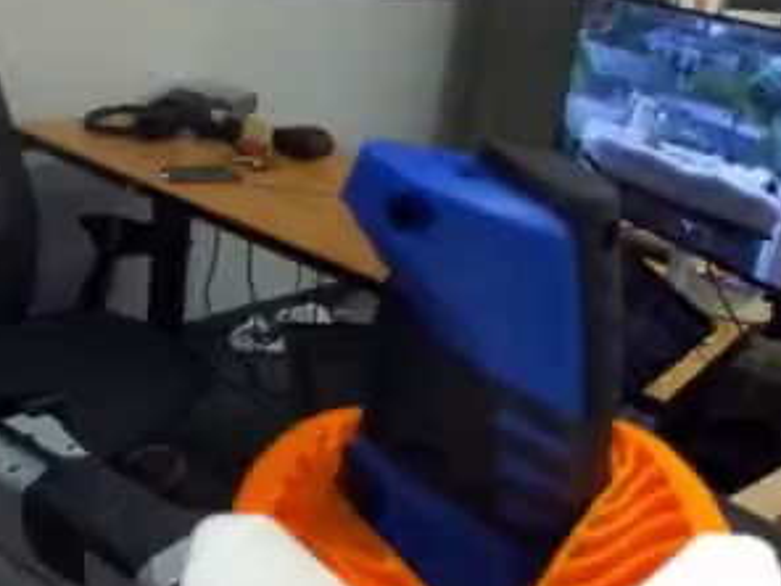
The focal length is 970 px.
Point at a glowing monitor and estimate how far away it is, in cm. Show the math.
Pixel: (708, 125)
Edges: (671, 235), (724, 17)
Apparent span = sqrt((724 - 671)^2 + (235 - 17)^2) = 224 px
Physical span: about 31.6 cm
Distance = focal length * physical span / apparent span = 970 * 31.6 / 224 = 136.8 cm
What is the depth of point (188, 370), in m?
1.837
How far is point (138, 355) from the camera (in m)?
1.850
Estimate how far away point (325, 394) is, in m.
1.008
